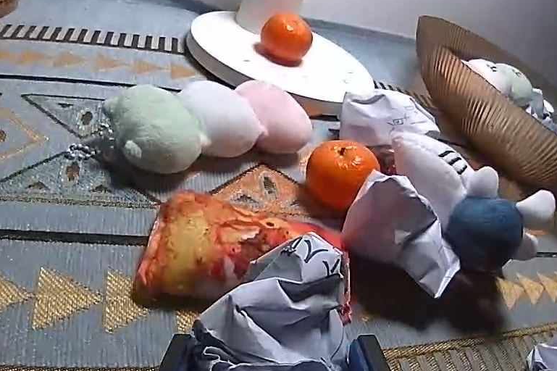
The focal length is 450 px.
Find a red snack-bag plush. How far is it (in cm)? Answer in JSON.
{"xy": [201, 249], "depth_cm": 16.0}
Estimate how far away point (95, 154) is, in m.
0.206
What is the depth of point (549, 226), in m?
0.329
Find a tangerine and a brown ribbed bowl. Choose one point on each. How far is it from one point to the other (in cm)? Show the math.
Tangerine: pixel (338, 168), depth: about 21.8 cm
Brown ribbed bowl: pixel (523, 148), depth: about 29.8 cm
Difference across the image: about 16.3 cm
Depth difference = 29.8 - 21.8 = 8.0 cm
Straight-line distance = sqrt(difference across the image^2 + depth difference^2) = sqrt(16.3^2 + 8.0^2) = 18.2 cm
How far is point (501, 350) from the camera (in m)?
0.204
